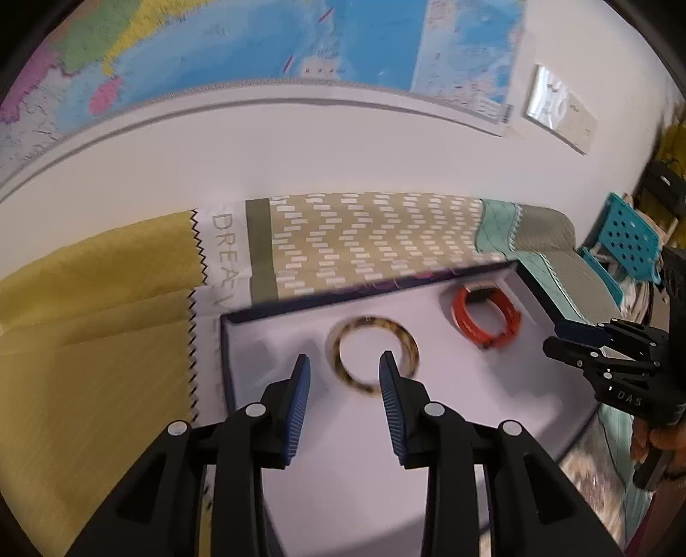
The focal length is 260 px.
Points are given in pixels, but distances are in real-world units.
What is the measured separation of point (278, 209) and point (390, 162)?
12.7 cm

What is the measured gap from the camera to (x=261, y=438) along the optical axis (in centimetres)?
6.8

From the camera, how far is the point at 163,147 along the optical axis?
16.1cm

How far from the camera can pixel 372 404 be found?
0.16 metres

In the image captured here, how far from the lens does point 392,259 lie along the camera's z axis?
0.986 feet

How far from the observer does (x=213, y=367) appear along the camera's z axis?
6.48 inches

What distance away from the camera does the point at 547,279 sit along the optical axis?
0.28 metres

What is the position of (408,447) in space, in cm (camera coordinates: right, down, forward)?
(1.9, 4.4, 6.5)

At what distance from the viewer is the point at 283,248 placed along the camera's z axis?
25.3 cm

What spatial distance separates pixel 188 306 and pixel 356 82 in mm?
238

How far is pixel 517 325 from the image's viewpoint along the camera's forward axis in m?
0.20

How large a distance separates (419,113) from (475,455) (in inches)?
10.95

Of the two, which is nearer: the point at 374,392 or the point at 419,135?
the point at 374,392

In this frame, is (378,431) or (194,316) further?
(194,316)

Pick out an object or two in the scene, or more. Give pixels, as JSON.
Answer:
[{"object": "map", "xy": [257, 43]}, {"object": "tortoiseshell bangle", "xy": [375, 355]}, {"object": "blue perforated basket", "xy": [630, 239]}]

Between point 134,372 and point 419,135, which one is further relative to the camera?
point 419,135

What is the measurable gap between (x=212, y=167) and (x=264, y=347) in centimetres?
16.5

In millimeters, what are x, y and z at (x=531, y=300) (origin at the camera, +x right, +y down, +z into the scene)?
(207, 5, 237)
